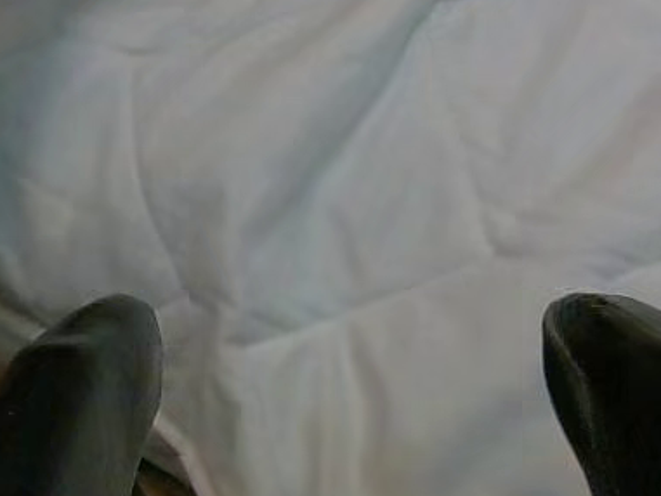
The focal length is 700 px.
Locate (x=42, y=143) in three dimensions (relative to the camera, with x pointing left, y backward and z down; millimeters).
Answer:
(103, -248, -37)

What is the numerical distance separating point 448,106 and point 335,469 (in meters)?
0.117

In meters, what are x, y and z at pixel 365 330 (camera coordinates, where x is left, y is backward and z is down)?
(-0.010, -0.212, 0.025)

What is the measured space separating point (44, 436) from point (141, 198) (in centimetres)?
18.0

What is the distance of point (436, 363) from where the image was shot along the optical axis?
0.670 ft

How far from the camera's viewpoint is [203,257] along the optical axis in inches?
8.98

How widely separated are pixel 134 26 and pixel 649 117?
175 mm

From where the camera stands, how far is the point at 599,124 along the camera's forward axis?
214 millimetres

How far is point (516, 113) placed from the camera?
0.219 metres

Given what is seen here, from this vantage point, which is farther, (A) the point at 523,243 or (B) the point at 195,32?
(B) the point at 195,32

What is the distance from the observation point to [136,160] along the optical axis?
23.8 centimetres

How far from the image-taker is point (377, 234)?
0.216 meters

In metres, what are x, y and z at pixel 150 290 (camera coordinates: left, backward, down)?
(0.061, -0.235, 0.015)

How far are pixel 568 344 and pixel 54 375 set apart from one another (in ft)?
0.212

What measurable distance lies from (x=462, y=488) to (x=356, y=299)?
0.061m

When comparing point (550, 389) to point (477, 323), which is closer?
point (550, 389)

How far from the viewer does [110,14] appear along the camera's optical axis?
0.842 feet

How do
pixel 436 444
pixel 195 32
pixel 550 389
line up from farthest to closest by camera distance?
pixel 195 32
pixel 436 444
pixel 550 389

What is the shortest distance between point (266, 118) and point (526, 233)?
0.296 ft

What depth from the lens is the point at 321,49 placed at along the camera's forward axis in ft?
0.781

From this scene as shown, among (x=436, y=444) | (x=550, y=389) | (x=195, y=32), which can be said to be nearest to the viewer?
(x=550, y=389)

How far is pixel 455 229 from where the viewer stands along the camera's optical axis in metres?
0.212

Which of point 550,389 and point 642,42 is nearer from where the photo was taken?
point 550,389
